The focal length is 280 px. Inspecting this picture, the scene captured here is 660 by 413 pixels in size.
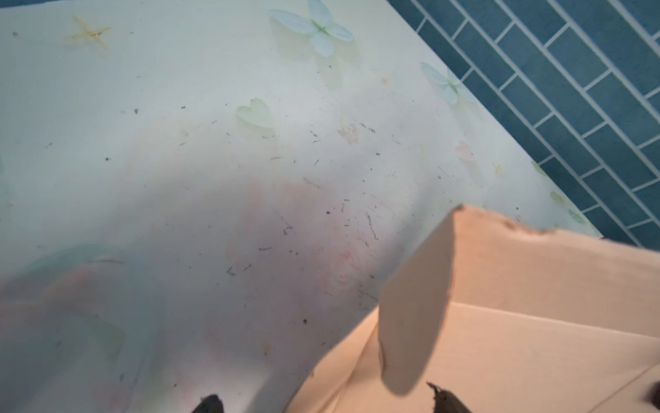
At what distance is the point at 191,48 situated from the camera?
0.27m

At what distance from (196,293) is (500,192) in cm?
40.8

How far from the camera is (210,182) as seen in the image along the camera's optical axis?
0.22 meters

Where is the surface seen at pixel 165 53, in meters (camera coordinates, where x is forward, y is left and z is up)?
(0.257, 0.142, 0.122)

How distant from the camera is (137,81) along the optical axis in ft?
0.76

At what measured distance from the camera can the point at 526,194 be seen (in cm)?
43.8

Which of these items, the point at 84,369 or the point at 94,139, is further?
the point at 94,139

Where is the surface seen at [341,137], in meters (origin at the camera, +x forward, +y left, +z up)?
(0.307, -0.012, 0.066)

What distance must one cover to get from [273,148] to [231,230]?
0.09 m

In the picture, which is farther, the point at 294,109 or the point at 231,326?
the point at 294,109

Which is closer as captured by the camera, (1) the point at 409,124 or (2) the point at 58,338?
(2) the point at 58,338

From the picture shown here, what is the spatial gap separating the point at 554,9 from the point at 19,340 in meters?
0.71

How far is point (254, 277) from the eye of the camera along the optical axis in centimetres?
19.8

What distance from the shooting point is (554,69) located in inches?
20.07

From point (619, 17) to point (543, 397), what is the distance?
0.55m

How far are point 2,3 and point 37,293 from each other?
0.21 meters

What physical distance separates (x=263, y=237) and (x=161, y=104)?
129mm

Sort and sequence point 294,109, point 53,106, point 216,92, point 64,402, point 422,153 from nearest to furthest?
point 64,402 → point 53,106 → point 216,92 → point 294,109 → point 422,153

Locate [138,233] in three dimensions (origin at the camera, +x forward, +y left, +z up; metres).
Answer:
(0.180, 0.123, -0.017)

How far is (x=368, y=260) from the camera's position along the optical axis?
0.25 m

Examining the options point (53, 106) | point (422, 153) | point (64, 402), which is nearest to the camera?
point (64, 402)

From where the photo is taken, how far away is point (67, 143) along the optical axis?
0.19 m

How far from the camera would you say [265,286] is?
7.84 inches
